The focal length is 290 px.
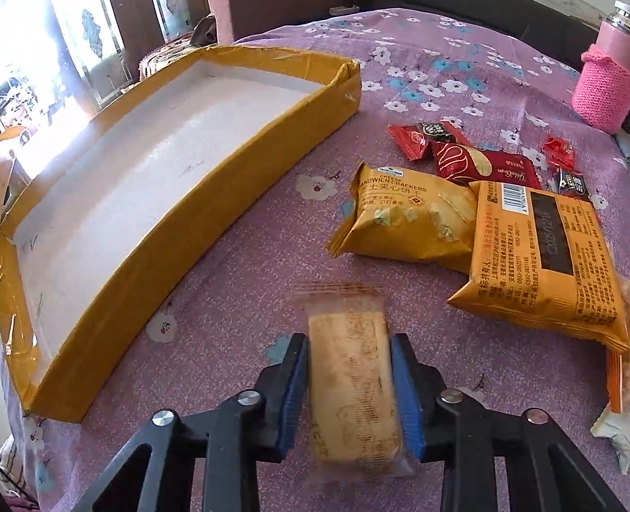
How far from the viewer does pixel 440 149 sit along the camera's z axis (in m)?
0.171

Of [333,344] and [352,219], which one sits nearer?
[333,344]

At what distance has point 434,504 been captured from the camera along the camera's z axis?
0.270 ft

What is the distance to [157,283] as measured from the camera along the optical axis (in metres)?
0.133

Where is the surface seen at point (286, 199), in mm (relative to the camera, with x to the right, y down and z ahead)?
(-18, -34, 175)

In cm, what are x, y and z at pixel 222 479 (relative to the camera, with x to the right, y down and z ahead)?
(-2.2, 4.7, 4.7)

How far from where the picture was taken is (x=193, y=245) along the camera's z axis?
14.6cm

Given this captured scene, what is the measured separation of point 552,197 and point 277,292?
152 mm

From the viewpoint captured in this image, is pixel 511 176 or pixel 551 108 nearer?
pixel 511 176

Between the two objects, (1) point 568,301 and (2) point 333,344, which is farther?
(2) point 333,344

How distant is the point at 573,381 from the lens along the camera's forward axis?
3.79 inches

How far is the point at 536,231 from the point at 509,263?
26 mm

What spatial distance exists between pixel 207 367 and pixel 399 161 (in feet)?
0.558

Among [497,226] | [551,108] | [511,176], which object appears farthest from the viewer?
[551,108]

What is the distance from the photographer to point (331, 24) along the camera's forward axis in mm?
376

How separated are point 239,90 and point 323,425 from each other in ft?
0.972

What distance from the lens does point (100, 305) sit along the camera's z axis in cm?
10.4

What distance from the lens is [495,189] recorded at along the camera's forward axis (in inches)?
4.90

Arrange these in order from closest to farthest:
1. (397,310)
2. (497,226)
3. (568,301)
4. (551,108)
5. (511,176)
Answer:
1. (568,301)
2. (497,226)
3. (397,310)
4. (511,176)
5. (551,108)

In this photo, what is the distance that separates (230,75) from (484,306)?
333 mm

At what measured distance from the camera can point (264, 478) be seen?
97mm

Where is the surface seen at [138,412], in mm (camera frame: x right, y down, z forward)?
(-93, 77, 113)

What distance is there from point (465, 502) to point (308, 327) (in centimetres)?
10.3
